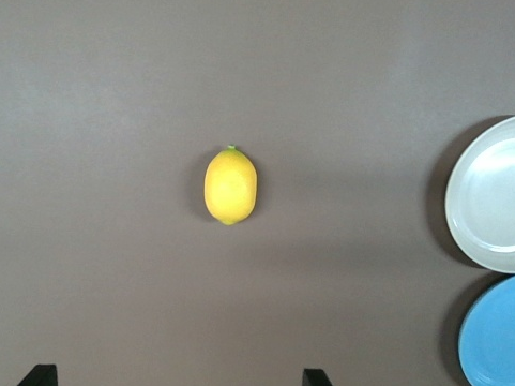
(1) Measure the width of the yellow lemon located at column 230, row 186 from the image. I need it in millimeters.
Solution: 62 millimeters
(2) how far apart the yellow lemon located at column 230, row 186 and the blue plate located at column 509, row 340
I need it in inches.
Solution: 17.6 inches
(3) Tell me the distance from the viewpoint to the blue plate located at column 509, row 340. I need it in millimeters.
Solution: 566 millimeters
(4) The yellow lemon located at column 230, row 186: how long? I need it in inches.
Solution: 3.7 inches
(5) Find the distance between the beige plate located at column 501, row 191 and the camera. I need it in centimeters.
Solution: 52.2 centimeters
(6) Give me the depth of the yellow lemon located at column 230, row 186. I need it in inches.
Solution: 18.6 inches
